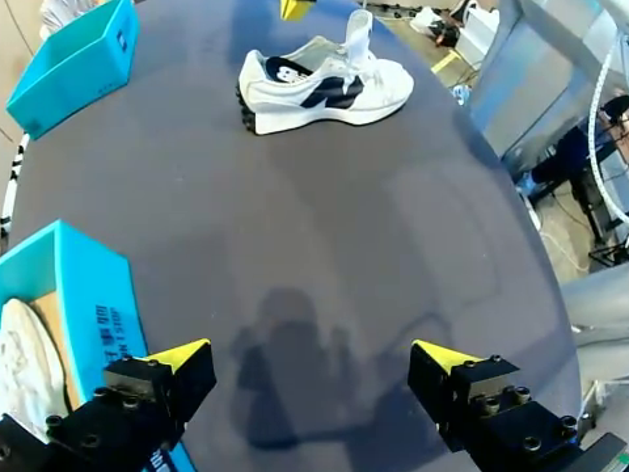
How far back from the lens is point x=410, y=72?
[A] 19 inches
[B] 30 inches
A
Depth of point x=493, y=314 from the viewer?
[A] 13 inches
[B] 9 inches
A
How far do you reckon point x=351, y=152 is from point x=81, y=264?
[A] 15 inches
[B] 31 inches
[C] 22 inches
A
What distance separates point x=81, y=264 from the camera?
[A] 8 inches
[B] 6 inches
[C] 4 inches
A
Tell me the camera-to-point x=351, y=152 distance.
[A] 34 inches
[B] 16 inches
B
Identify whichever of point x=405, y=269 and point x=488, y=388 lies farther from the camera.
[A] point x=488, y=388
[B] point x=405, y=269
B
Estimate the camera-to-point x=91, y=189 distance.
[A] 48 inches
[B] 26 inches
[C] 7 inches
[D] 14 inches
D
